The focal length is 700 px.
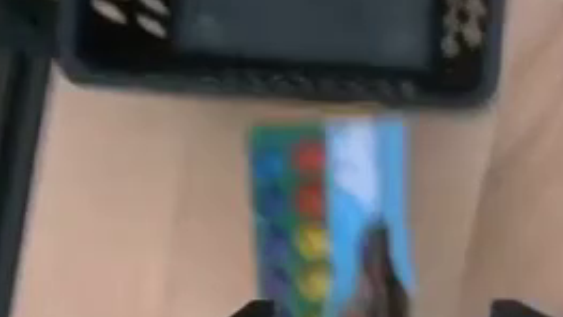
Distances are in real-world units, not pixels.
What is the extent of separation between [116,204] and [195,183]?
2.9 centimetres

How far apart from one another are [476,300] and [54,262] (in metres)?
0.145

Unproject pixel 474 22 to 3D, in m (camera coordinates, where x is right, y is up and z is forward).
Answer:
(0.051, 0.036, 0.183)

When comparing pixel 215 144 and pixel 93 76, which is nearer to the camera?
pixel 93 76

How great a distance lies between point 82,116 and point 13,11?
0.042 meters

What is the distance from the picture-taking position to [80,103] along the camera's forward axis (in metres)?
0.244

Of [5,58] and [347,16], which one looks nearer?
[347,16]

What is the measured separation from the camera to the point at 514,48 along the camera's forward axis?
22.1 centimetres

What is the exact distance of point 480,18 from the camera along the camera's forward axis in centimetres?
18.0

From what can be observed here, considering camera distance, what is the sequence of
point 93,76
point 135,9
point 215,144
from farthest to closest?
point 215,144 > point 135,9 > point 93,76

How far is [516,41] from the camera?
22.0cm

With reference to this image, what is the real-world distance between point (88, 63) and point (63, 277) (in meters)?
0.092

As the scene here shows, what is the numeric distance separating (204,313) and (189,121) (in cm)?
6.6

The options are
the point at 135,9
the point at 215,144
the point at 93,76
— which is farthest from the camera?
the point at 215,144

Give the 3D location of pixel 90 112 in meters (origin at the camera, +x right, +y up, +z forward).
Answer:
(-0.064, 0.015, 0.244)

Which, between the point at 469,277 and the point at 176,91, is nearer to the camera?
the point at 176,91

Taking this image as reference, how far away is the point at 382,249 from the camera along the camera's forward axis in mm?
127

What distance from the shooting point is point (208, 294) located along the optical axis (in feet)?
0.780

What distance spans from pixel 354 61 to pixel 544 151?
2.67 inches

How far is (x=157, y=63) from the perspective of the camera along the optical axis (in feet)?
0.736

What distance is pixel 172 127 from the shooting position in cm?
23.9

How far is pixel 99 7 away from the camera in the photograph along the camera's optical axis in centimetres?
19.3

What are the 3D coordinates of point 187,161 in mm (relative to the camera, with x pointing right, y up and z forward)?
(-31, -1, 238)
